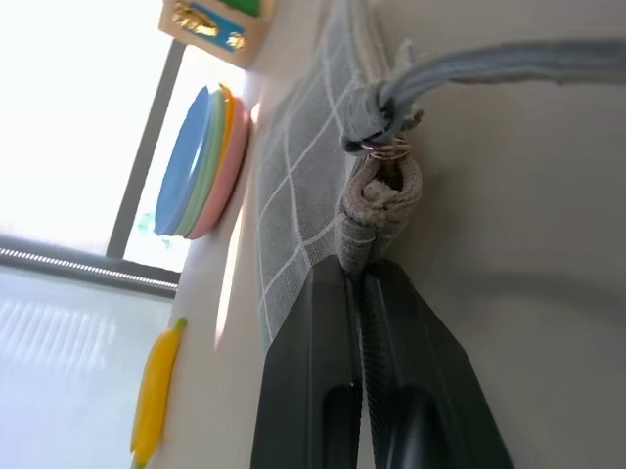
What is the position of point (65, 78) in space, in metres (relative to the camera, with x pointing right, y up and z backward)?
(-0.503, 0.323, -0.772)

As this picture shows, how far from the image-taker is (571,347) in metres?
0.077

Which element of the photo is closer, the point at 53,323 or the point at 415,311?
the point at 415,311

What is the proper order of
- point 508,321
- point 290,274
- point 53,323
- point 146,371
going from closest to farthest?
1. point 508,321
2. point 290,274
3. point 146,371
4. point 53,323

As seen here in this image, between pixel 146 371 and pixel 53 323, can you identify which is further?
pixel 53 323

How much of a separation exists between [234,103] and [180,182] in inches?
4.38

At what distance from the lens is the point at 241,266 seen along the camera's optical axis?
331mm

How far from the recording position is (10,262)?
2.380ft

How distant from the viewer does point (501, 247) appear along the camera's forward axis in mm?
93

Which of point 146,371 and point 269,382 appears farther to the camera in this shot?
point 146,371

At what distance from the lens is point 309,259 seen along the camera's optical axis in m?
0.139

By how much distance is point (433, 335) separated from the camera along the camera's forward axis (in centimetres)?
6.7

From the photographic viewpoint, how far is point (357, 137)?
79 millimetres

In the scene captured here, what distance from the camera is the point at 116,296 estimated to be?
2.616 ft

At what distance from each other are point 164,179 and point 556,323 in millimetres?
557

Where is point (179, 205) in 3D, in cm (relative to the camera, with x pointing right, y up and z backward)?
(-14.6, 3.5, -42.0)

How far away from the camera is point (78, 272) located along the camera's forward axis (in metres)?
0.771

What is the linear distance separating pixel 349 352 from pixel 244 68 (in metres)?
0.619

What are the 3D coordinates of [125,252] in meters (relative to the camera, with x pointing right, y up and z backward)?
(-0.400, -0.032, -0.819)

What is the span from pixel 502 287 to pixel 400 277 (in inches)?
1.20

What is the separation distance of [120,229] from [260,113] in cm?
52.5

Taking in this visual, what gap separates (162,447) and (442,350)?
444 mm

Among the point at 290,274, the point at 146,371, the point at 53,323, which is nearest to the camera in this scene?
the point at 290,274
